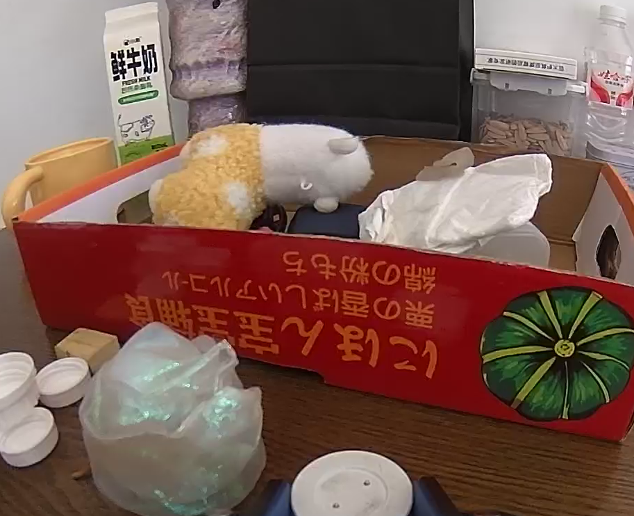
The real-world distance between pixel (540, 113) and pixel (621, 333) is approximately 15.5 inches.
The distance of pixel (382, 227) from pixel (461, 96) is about 13.1 inches.
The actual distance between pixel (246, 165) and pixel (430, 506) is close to 9.5 inches.
